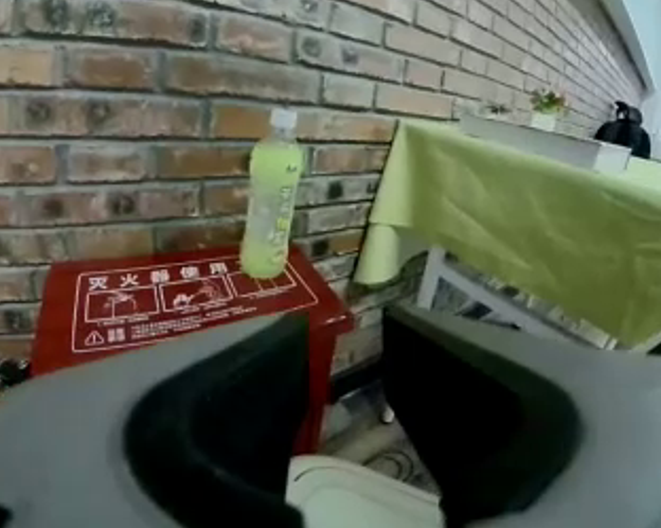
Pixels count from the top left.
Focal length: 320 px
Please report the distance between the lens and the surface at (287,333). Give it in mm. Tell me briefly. Close to 104 mm.
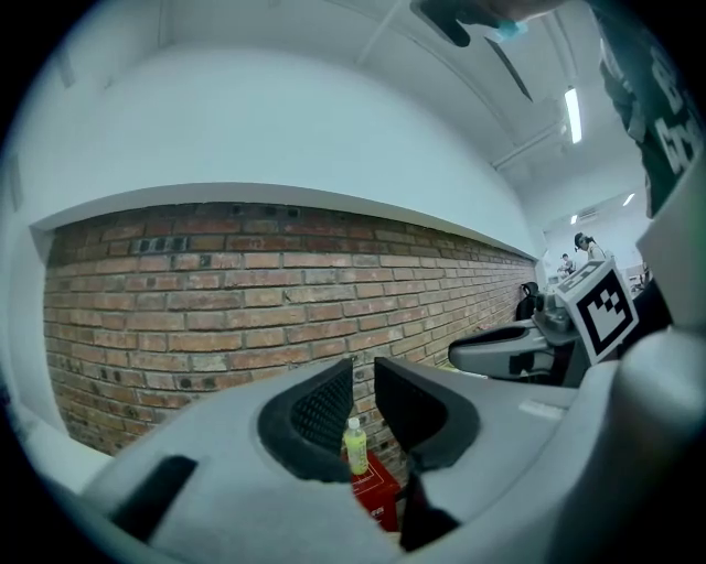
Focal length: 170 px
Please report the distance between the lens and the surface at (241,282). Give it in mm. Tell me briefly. Close to 431 mm.
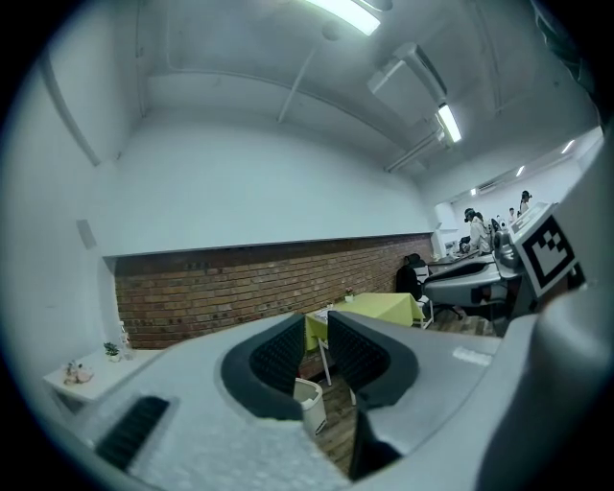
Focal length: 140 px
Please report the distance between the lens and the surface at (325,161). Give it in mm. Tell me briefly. Close to 1725 mm.
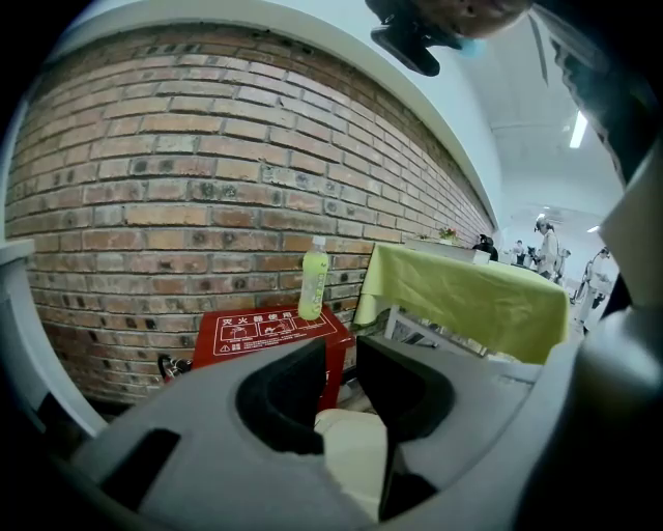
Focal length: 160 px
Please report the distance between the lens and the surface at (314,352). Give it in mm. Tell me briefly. Close to 90 mm.
